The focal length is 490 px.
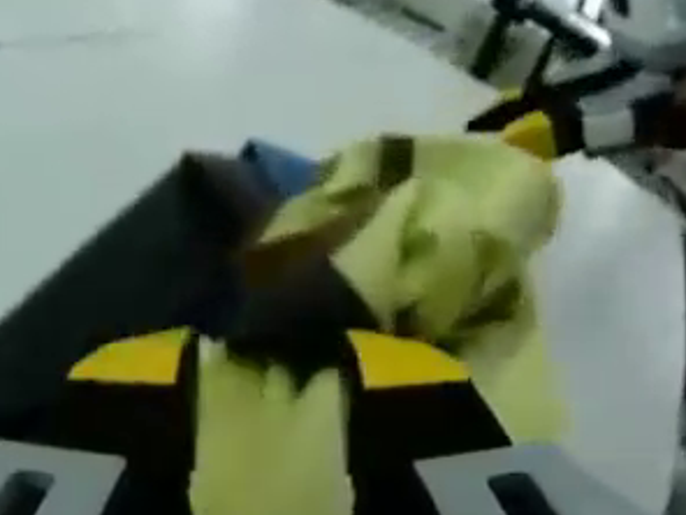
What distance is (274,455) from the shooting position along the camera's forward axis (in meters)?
0.172

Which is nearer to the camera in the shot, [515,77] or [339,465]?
[339,465]

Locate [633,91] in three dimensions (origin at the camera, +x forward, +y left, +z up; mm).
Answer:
(258, -186, 88)

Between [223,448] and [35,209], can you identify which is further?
[35,209]

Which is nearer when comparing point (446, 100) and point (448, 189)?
point (448, 189)

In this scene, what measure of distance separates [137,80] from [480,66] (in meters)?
0.764

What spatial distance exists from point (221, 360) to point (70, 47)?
12.43 inches

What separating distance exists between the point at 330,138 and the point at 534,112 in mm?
162

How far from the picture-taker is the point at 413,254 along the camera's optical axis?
201 millimetres

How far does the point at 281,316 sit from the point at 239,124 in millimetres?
206

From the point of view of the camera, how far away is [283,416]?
0.607ft

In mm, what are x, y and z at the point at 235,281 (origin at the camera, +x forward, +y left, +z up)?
(228, 50, -12)

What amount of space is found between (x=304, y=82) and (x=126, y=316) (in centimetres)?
33.2

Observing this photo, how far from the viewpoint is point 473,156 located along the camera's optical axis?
0.236m

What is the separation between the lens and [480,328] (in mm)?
246

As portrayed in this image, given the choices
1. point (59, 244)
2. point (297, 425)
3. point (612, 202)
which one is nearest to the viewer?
point (297, 425)

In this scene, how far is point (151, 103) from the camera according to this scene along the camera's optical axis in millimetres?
326

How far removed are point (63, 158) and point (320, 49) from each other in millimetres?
385

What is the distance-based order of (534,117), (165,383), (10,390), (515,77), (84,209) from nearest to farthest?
(165,383)
(10,390)
(84,209)
(534,117)
(515,77)

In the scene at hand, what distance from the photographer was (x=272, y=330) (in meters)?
0.195

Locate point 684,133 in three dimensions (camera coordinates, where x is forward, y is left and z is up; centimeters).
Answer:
(27.6, -24.1, 6.5)

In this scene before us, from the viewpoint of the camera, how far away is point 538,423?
23.4cm

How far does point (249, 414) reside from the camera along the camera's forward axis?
0.599 feet
